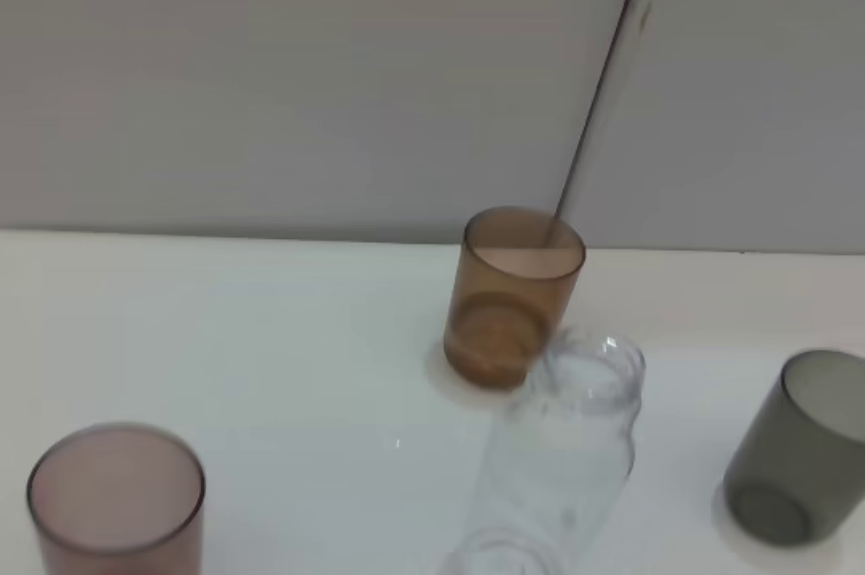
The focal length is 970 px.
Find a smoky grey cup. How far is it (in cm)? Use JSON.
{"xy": [798, 447], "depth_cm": 46.6}
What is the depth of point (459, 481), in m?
0.538
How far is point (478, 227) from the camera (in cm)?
57.2
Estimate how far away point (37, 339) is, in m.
0.590
